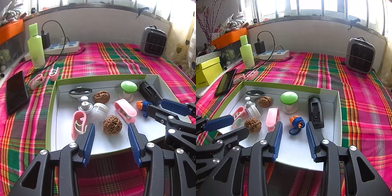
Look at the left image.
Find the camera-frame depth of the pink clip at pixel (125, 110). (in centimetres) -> I'd say 15.6cm.
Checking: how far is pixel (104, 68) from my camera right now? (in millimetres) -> Roughly 281mm.
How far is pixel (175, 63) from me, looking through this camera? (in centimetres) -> About 54.0cm from the camera.
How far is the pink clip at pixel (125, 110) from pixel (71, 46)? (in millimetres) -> About 332mm.
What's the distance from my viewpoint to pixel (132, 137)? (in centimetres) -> Approximately 9.0cm.
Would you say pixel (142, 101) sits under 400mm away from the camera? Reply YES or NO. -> YES.
